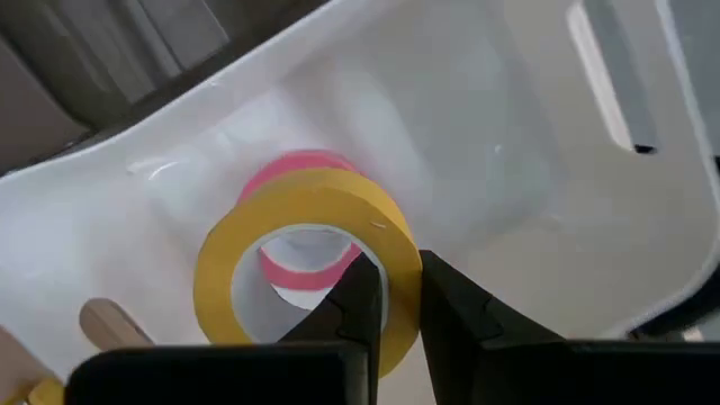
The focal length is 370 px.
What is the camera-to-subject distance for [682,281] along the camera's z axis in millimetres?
121

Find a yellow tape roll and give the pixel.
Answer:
[295, 231]

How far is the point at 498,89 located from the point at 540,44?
31 millimetres

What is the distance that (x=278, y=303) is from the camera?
0.114m

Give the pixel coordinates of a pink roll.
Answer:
[295,264]

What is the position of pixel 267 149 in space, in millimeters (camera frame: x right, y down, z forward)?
(-46, -25, 167)

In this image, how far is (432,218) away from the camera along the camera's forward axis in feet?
0.602

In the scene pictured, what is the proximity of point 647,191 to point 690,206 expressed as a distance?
1.3 centimetres

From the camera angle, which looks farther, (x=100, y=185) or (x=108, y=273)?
(x=108, y=273)

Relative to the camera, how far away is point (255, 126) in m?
0.163

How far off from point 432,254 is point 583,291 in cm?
7.5

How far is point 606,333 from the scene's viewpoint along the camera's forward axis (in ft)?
0.402

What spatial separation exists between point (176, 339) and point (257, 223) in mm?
138

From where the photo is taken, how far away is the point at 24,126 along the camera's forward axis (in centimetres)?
15.8

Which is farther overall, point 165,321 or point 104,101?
point 165,321

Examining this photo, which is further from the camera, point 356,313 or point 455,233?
point 455,233

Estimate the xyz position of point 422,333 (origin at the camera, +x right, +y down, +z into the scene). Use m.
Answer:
(0.014, 0.033, 0.091)

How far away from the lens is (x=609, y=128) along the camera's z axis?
137 mm

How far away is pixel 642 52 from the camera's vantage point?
0.354ft
